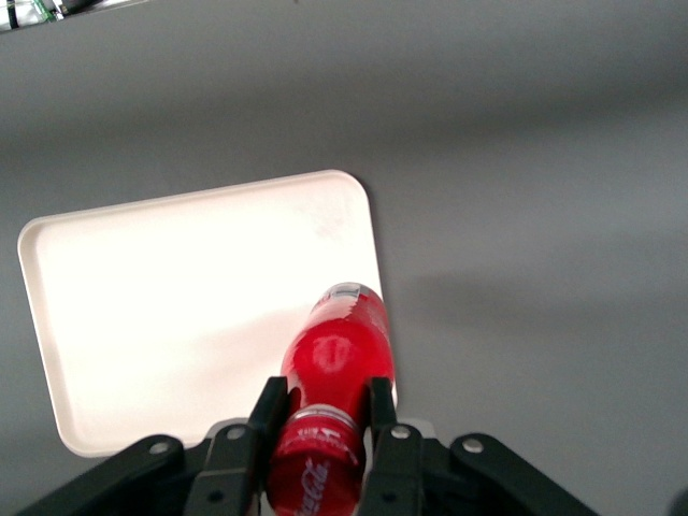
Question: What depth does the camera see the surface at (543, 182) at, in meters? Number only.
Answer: 0.401

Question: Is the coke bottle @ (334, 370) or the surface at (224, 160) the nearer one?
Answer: coke bottle @ (334, 370)

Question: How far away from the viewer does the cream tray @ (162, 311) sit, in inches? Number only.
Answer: 17.2

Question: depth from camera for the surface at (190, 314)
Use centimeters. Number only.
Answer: 43.5

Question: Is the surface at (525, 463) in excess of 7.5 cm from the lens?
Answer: Yep

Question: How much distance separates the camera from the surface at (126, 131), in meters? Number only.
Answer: 0.422

